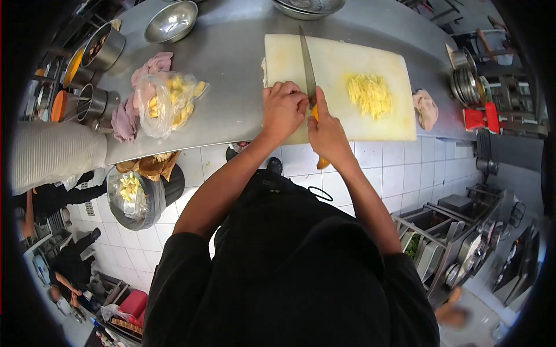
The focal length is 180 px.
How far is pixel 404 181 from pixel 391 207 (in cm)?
30.4

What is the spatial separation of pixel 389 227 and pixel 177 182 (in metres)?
1.27

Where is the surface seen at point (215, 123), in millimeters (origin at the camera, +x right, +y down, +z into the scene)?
(-170, -132, 407)

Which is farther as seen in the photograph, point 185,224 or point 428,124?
point 428,124

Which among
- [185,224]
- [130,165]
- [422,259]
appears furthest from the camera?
[422,259]

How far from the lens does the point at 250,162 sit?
0.32 meters

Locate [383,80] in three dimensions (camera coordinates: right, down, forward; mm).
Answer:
(286, -276, 394)

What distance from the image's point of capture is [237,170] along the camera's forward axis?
0.30 m

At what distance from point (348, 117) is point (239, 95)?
282 millimetres

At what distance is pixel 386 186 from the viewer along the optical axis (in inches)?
57.58

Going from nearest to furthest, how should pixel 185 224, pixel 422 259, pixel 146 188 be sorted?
pixel 185 224
pixel 146 188
pixel 422 259

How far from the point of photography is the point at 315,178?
138.0cm

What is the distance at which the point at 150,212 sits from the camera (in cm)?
70.3

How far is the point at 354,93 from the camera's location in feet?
1.33

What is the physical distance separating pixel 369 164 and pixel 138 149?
1.54 m

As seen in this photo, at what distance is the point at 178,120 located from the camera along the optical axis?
1.184 ft

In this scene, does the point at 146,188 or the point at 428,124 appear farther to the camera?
the point at 146,188

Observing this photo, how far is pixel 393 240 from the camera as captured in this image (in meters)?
0.29

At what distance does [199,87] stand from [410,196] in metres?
2.01

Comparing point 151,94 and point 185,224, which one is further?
point 151,94

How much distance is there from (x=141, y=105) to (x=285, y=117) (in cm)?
36.9

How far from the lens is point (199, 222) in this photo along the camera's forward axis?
253 mm

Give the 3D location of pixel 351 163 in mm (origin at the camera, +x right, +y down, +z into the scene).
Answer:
(126, -25, 310)
